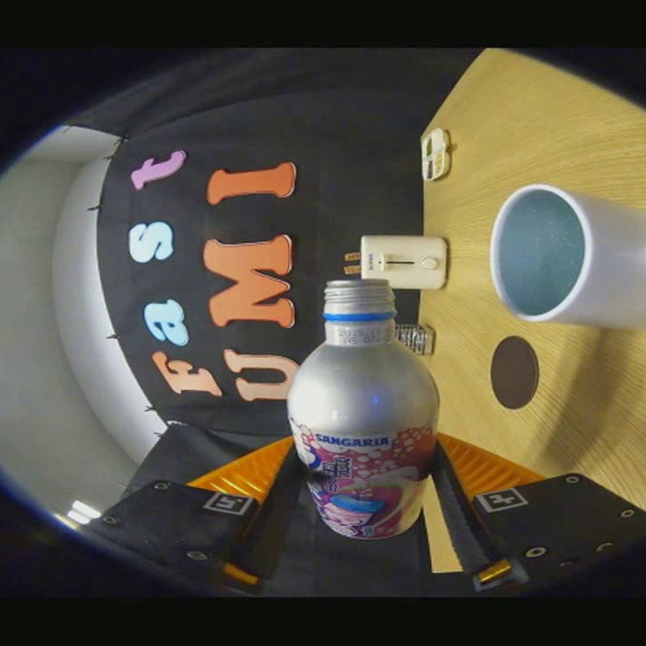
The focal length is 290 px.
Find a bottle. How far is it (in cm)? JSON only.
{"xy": [362, 402], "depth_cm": 9.6}
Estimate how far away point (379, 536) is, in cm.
11.3
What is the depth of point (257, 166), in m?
0.54
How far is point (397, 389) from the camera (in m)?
0.10
